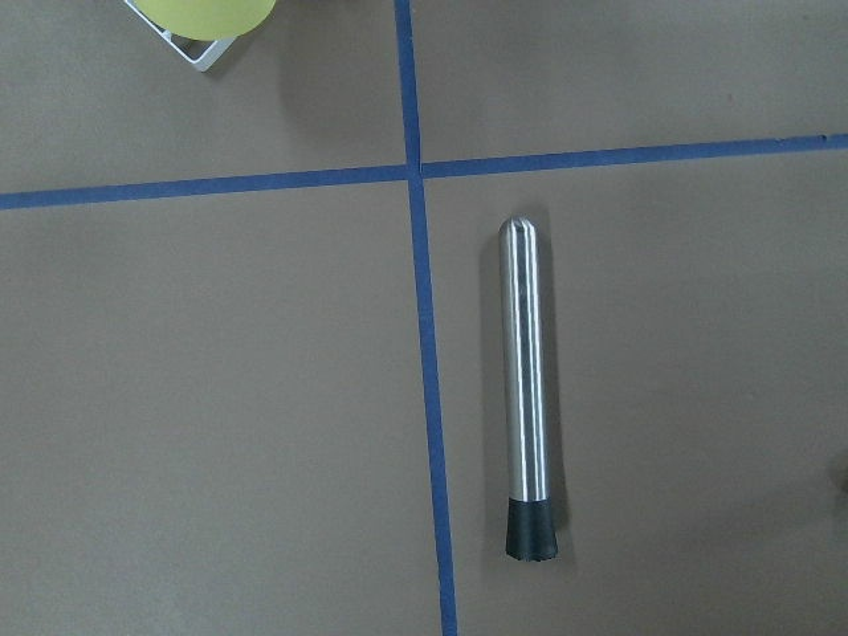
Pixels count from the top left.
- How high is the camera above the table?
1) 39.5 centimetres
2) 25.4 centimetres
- 1)
